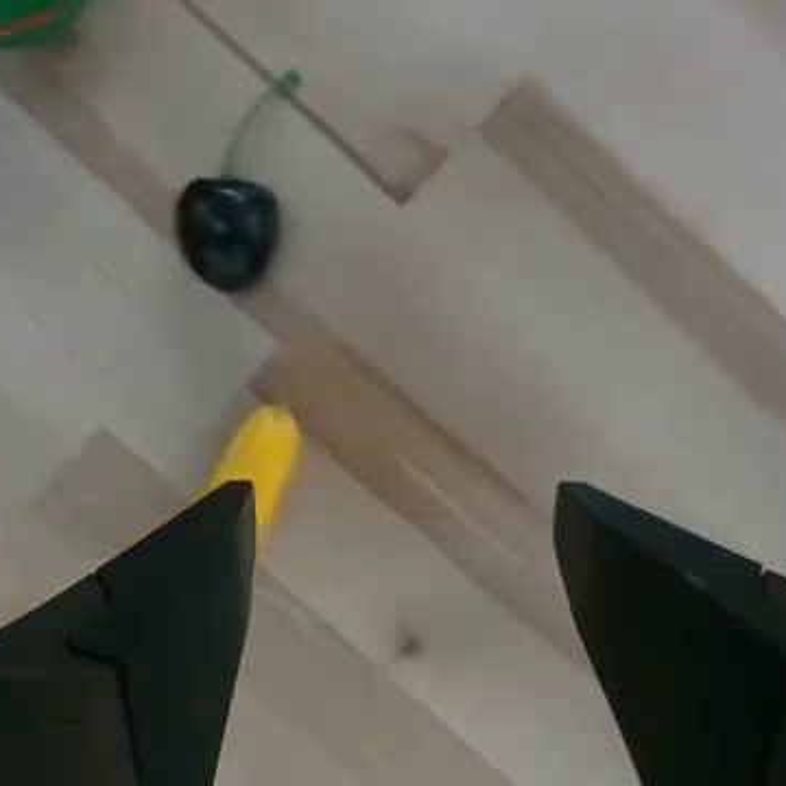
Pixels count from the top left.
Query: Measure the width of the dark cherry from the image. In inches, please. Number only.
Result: 0.8
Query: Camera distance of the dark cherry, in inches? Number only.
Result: 5.9
